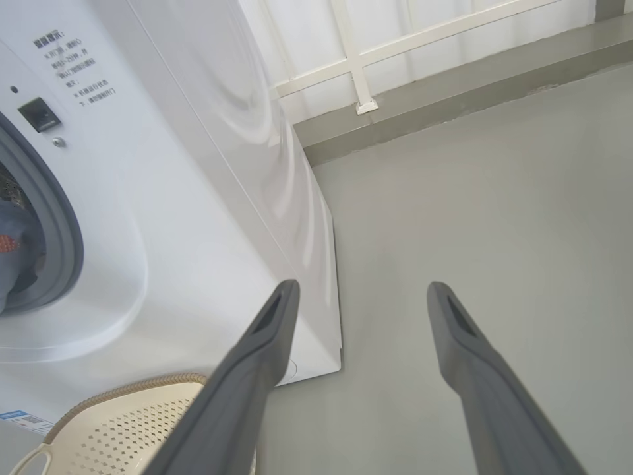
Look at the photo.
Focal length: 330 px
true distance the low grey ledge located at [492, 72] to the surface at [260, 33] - 0.663 metres.
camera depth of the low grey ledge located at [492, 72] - 0.875 metres.
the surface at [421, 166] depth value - 0.794 metres.
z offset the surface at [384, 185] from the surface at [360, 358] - 0.305 metres.
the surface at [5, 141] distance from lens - 0.267 metres.
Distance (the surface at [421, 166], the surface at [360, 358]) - 0.519 metres.
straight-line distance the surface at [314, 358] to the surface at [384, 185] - 0.487 metres.
